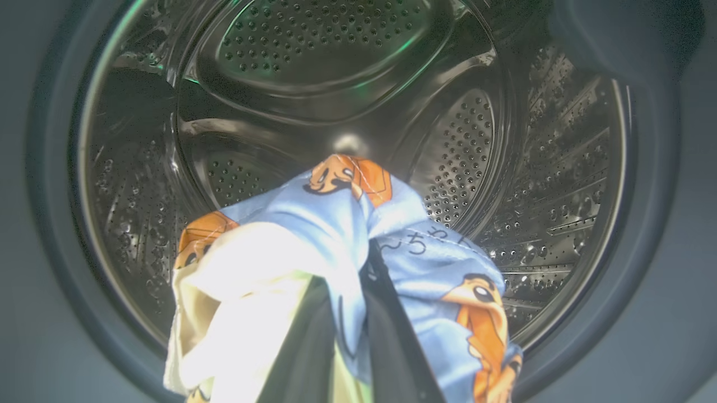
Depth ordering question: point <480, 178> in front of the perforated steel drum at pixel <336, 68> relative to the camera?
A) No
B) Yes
A) No
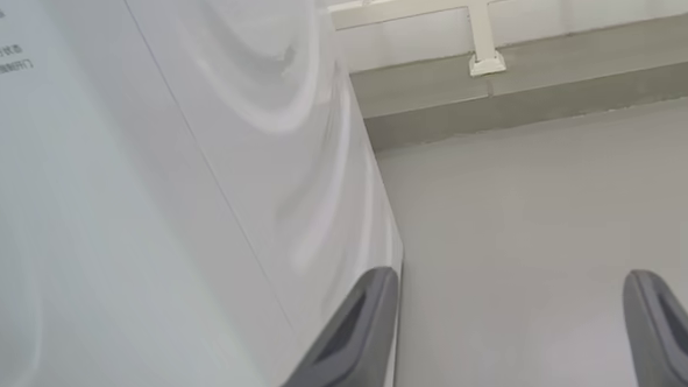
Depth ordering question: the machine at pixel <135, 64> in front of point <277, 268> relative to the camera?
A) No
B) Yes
B) Yes
